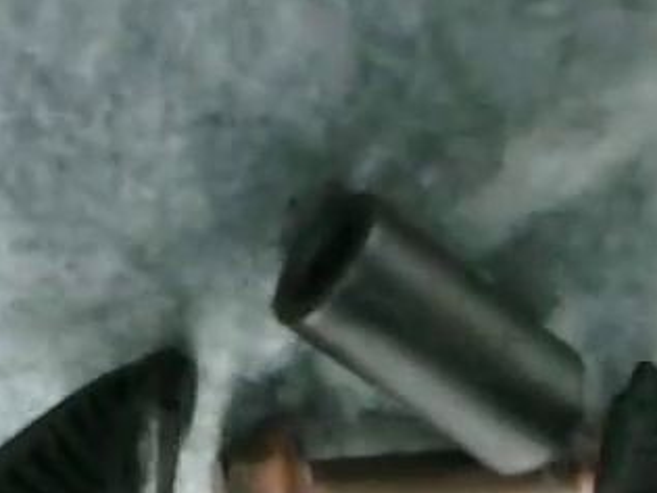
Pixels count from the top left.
### Tell me if the dark sleeve near x=430, y=320 is nearer to the camera than 5.4cm. Reply YES or NO.
NO

### From where this photo was taken, how far away is the point at x=630, y=184?
approx. 10.7cm

### Tell me the distance from the viewpoint to the point at x=324, y=17.
approx. 9.1cm

### Given 20cm, is the headed bolt near x=368, y=491 nearer the camera than that? Reply YES or NO.
YES

### So how far away from us is the point at x=557, y=207 in this picture?
approx. 10.6cm

### Could you estimate how far the point at x=182, y=450 is from the camera?
approx. 11.2cm

### camera to the point at x=215, y=299 distance pls
approx. 10.3cm

